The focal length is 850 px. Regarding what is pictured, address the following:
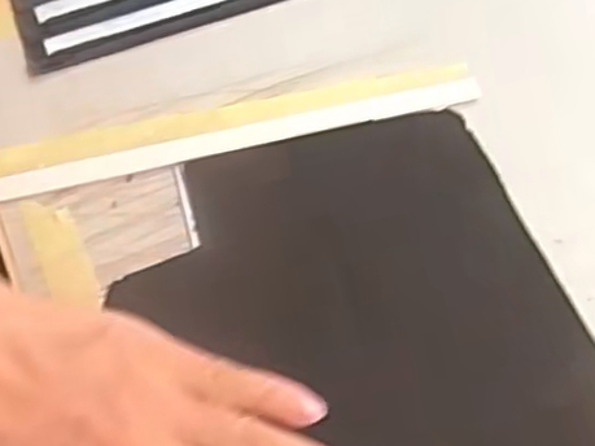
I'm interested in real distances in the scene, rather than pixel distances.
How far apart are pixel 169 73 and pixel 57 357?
141 millimetres

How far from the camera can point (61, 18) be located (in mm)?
364

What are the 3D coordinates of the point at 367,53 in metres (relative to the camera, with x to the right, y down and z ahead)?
(0.031, -0.076, 0.379)

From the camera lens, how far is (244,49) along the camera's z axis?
0.373 metres

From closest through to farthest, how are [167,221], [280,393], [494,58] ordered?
[280,393] → [167,221] → [494,58]

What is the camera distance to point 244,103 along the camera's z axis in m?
0.365

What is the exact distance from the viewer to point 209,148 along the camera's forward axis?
35.5 cm

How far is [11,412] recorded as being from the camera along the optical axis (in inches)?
10.61

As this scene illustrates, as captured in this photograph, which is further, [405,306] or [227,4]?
[227,4]

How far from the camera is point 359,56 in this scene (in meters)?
0.378

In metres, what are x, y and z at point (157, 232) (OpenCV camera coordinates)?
(-0.057, 0.004, 0.344)

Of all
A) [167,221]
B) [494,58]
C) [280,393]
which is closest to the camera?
[280,393]

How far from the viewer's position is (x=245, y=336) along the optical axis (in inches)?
13.15

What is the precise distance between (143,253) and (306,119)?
90 mm

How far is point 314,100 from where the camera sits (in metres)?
0.368

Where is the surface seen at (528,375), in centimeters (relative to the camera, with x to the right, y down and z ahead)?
(8.8, 5.8, 34.2)

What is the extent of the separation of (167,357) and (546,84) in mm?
210

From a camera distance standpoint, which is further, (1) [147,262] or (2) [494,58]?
(2) [494,58]

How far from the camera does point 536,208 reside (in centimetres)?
36.5

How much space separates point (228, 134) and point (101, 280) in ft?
0.266

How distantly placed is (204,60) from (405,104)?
9.0 cm

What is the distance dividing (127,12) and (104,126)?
0.185ft

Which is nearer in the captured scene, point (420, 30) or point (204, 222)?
point (204, 222)
